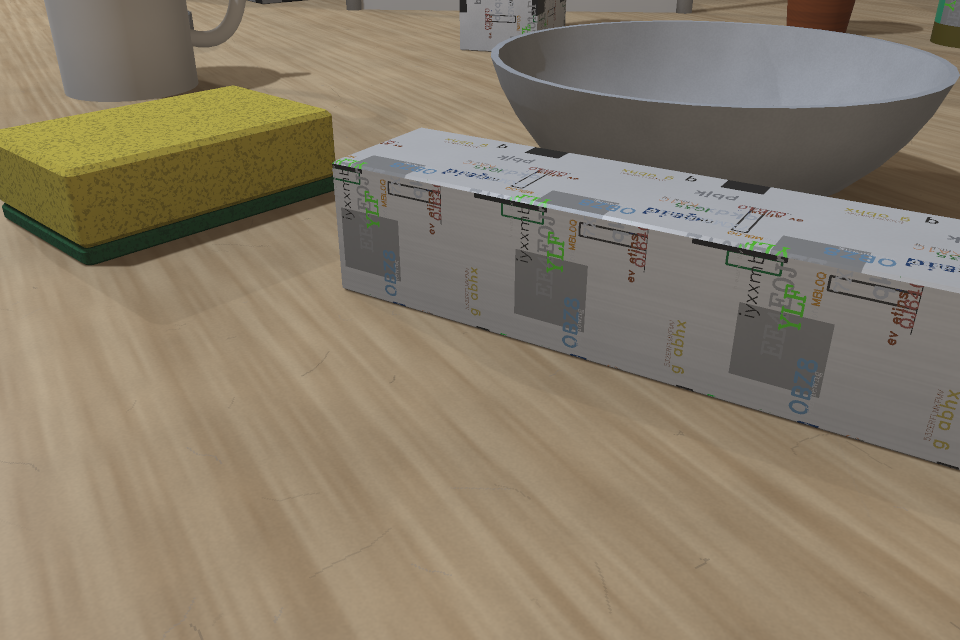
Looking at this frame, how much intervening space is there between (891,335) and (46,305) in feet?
0.770

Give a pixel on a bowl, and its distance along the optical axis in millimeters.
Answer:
(725,77), 405 millimeters

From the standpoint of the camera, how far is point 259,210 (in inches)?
13.00

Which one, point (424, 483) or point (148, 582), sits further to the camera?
point (424, 483)

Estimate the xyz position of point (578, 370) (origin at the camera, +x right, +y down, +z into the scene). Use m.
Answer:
(0.026, 0.013, 0.227)

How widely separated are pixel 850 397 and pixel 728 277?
0.039 meters

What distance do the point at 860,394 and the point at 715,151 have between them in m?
0.106

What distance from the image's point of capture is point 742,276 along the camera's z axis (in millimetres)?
197

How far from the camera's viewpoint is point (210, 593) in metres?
0.157

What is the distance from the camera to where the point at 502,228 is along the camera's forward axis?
0.228m

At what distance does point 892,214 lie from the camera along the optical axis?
8.32 inches

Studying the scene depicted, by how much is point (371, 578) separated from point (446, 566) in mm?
14

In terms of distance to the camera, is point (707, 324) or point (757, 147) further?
point (757, 147)

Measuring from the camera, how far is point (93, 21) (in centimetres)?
47.4

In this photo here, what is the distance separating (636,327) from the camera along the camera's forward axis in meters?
0.218

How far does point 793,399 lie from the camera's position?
0.203 m

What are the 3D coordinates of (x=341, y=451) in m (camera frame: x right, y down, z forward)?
(-0.032, 0.030, 0.195)
